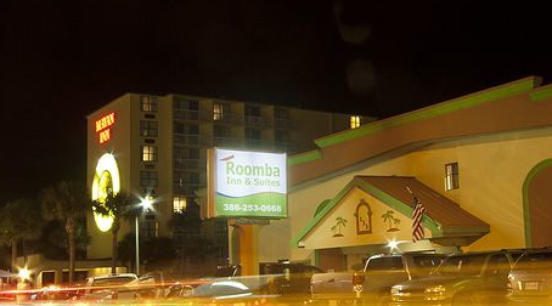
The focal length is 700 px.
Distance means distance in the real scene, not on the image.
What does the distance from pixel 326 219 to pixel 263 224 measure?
6320mm

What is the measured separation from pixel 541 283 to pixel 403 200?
11746 mm

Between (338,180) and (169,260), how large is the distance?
149 ft

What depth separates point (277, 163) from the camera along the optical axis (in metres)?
37.4

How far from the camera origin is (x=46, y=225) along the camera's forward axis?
83.9m

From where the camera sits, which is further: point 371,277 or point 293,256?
point 293,256

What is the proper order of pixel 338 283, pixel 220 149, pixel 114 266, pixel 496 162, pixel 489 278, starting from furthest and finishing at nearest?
1. pixel 114 266
2. pixel 220 149
3. pixel 496 162
4. pixel 338 283
5. pixel 489 278

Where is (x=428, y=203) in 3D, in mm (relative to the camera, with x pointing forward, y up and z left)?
(26277, -1931, -5882)

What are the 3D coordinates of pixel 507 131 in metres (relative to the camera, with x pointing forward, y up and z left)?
(24.83, 0.81, -8.50)

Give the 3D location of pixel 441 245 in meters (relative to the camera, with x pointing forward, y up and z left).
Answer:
(25.80, -3.53, -6.32)

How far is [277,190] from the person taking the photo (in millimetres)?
36879

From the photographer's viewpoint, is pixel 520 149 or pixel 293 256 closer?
pixel 520 149

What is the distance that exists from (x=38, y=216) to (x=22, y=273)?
9539mm

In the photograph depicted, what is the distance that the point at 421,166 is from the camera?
29.4 meters

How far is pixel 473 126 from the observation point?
1036 inches

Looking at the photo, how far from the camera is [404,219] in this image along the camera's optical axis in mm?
26804

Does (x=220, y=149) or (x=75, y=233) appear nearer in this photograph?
(x=220, y=149)

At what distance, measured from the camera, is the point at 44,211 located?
224 feet

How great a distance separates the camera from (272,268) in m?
29.6

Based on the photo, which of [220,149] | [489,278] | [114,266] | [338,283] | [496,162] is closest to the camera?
[489,278]

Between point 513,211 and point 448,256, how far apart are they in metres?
6.88

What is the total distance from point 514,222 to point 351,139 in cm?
1156

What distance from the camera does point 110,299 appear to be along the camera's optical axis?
25.3 metres
